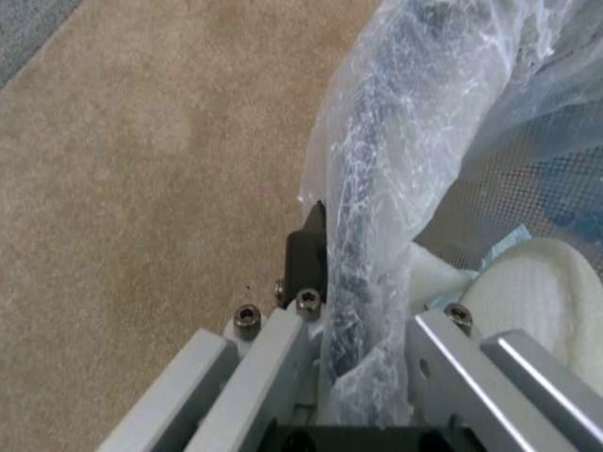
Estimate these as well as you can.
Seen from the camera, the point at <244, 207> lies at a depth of 408 mm.
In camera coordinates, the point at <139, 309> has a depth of 342 mm.
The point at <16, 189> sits 365 mm from the camera.
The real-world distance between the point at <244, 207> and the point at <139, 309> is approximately 154 mm.
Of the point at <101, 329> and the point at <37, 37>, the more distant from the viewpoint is the point at <37, 37>.
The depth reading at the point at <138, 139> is 415 mm.
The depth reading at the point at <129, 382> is 318 mm.
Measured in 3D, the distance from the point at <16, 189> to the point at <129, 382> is 231 mm.
